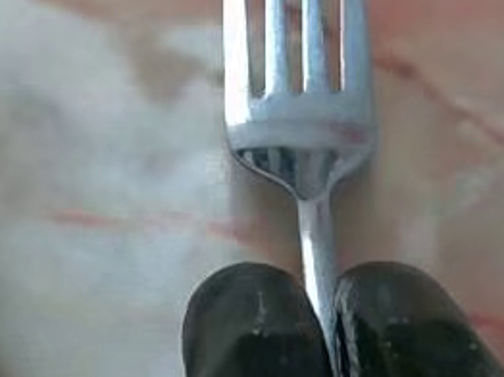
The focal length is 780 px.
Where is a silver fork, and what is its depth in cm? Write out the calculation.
Location: (306, 135)
Endpoints: (225, 121), (373, 110)
Apparent size = √((373 − 225)² + (121 − 110)²) = 148 px
True size ≈ 2.6 cm
Depth = focal length × true size / apparent size = 780 × 2.6 / 148 = 13.7 cm
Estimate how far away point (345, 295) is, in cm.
9.9
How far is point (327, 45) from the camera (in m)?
0.15
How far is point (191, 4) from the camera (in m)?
0.15
